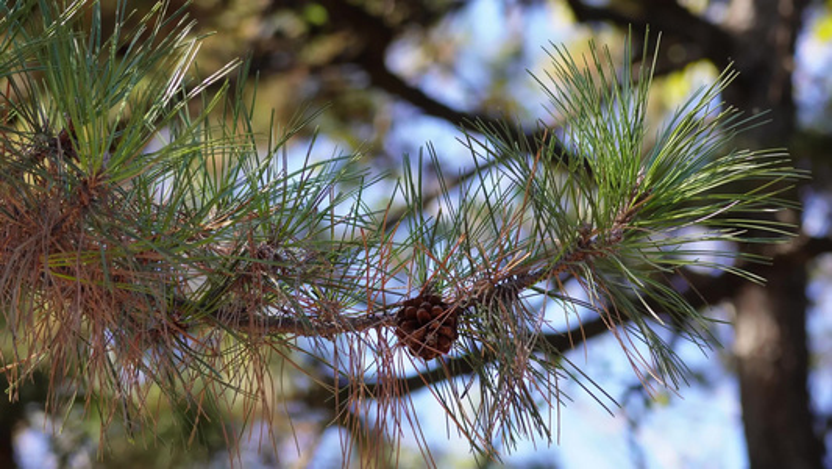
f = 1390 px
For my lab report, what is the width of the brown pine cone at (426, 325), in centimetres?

4.7

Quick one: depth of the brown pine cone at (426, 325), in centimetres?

103.6

